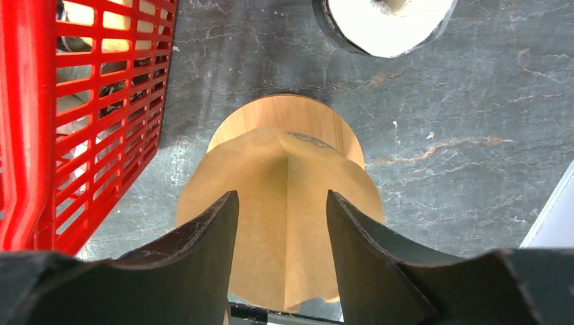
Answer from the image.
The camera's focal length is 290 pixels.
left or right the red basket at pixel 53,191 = left
